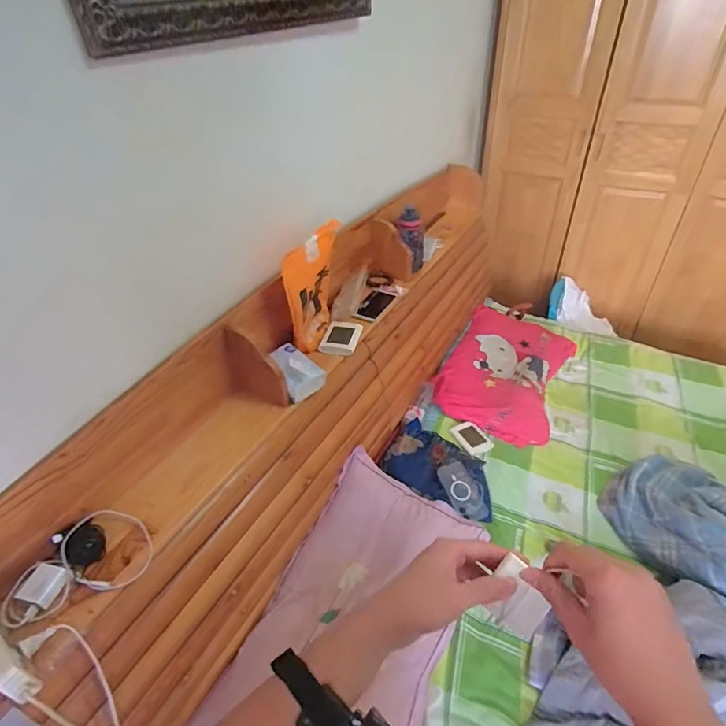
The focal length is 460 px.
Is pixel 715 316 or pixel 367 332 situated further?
pixel 715 316

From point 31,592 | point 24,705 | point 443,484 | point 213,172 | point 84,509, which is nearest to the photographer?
point 24,705

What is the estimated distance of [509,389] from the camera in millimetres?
1546

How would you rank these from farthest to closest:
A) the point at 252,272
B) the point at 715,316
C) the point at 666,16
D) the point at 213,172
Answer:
1. the point at 715,316
2. the point at 666,16
3. the point at 252,272
4. the point at 213,172

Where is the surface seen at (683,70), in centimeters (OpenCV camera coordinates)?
(108.3, -99.0, 155.0)

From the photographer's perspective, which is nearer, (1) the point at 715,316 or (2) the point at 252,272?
(2) the point at 252,272

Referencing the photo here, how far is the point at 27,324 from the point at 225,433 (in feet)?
1.347

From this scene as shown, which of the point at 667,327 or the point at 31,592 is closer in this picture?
the point at 31,592

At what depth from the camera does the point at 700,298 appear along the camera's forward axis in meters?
1.953

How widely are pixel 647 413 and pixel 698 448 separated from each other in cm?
16.9

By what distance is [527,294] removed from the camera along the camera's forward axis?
2.326 metres

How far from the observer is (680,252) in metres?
1.896

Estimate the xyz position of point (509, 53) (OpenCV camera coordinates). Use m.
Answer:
(0.569, -1.203, 1.784)

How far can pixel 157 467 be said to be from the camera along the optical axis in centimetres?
88.4

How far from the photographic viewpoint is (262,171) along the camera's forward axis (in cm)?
100.5

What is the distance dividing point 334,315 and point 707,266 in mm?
1628

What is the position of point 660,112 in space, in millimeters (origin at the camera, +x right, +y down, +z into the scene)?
(1068, -898, 1646)

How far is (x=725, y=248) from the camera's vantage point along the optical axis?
1798 mm

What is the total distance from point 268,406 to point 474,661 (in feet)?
2.291

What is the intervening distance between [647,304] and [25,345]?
2.282 m

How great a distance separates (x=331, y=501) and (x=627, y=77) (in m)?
1.768

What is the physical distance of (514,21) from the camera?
67.30 inches

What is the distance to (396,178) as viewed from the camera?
4.674 ft
